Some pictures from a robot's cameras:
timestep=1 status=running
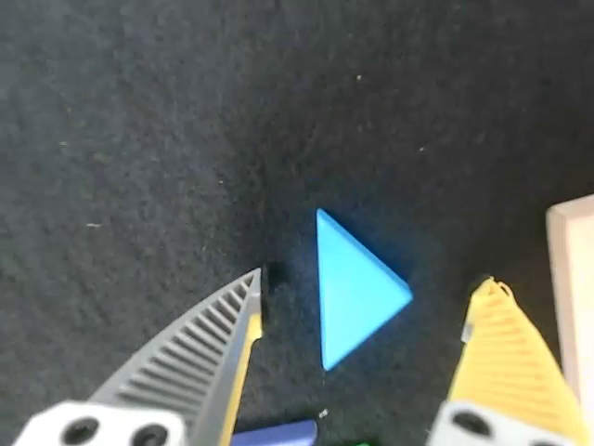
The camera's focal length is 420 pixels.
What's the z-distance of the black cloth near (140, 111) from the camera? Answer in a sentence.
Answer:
The distance from the camera to the black cloth near (140, 111) is 72mm.
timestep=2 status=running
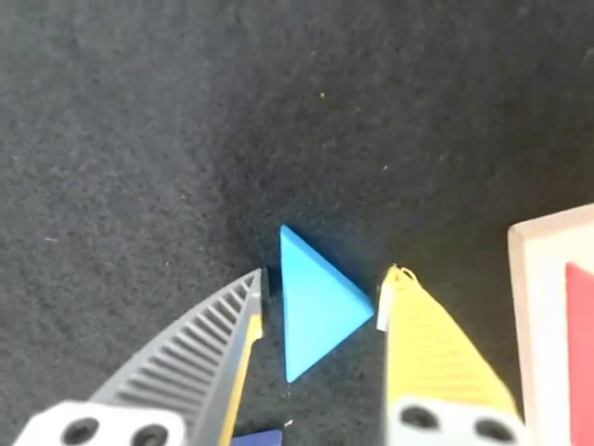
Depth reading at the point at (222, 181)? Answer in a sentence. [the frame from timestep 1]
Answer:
In camera coordinates, the point at (222, 181) has a depth of 76mm.
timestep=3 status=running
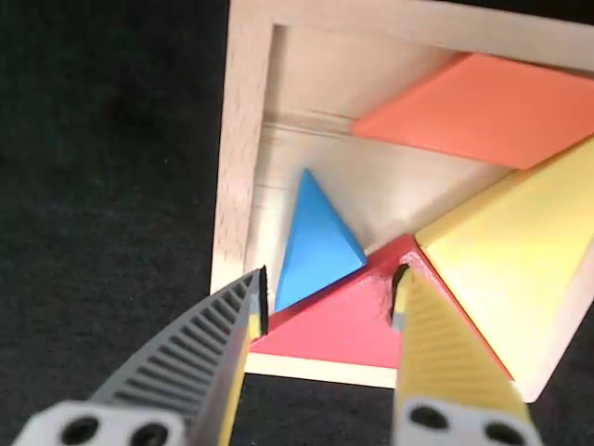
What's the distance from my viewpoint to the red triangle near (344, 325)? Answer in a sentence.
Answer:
The scene depth at the red triangle near (344, 325) is 136mm.
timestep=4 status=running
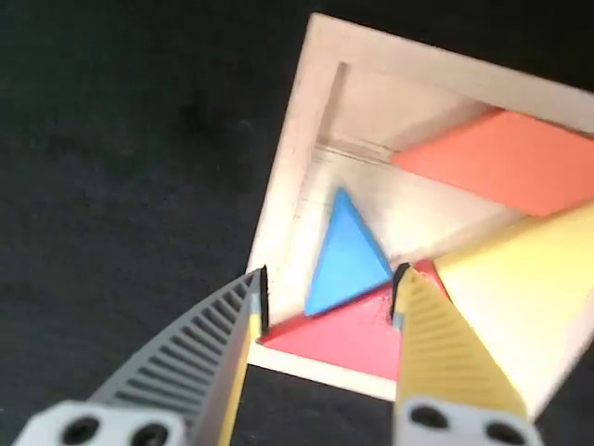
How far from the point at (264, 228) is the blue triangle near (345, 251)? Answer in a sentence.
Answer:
Taking depth into account, the blue triangle near (345, 251) and the point at (264, 228) are 27mm apart.
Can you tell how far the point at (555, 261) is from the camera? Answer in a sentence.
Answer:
The point at (555, 261) lies at roughly 132mm from the camera.
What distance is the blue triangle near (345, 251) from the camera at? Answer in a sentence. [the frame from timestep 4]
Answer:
From the lens, the blue triangle near (345, 251) is about 137mm away.
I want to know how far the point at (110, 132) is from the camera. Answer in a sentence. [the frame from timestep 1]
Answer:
The distance from the camera to the point at (110, 132) is 73mm.
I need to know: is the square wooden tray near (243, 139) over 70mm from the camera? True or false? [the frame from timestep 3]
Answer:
True
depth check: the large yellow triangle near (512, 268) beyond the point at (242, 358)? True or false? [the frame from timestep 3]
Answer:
True
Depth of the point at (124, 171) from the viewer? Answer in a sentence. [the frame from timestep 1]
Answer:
The camera is separated from the point at (124, 171) by 75mm.
